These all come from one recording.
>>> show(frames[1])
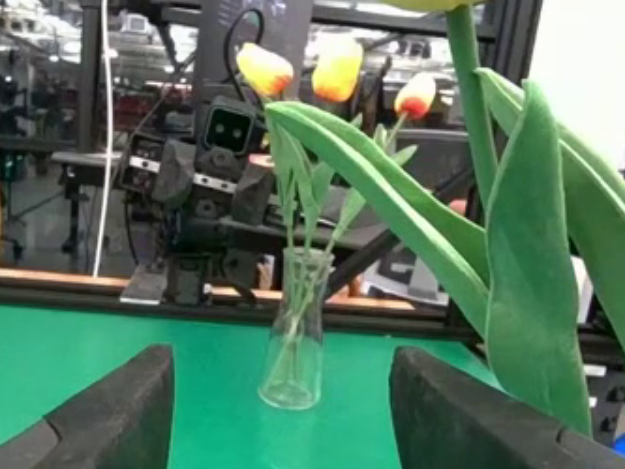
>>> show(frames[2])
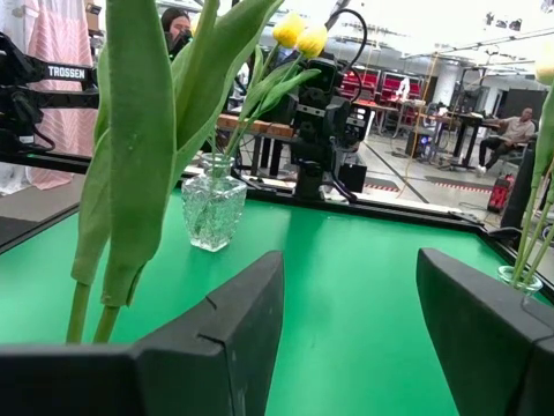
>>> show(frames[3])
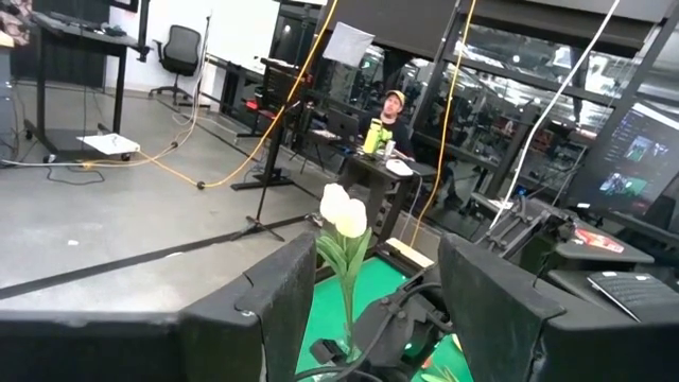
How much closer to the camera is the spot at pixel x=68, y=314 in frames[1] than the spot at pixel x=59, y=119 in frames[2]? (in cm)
228.6 centimeters

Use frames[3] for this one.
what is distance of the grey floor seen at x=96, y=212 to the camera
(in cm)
225.3 centimeters

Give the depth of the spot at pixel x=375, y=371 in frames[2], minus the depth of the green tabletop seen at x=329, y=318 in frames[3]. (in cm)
-32.0 centimeters

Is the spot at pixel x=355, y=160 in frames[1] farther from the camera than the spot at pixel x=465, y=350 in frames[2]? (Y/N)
Y

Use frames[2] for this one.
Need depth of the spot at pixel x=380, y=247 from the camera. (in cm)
65.0 centimeters

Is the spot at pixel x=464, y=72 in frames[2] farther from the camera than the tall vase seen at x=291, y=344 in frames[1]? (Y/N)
Y

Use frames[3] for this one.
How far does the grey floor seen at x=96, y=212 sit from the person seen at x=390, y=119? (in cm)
217.9 centimeters

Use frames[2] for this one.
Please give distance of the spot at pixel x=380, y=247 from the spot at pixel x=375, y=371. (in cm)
32.4 centimeters

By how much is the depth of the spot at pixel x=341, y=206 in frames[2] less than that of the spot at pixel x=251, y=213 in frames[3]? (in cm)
207.8 centimeters

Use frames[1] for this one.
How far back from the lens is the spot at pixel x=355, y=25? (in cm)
366.0 centimeters

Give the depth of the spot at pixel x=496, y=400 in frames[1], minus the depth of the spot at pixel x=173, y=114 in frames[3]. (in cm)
-463.4 centimeters

